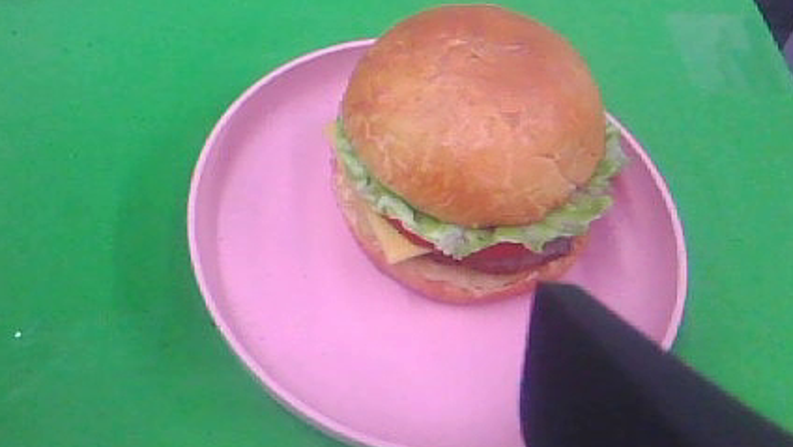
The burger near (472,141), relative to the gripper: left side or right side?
right

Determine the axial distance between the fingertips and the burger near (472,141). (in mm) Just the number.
193

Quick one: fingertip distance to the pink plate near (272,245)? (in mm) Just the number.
281

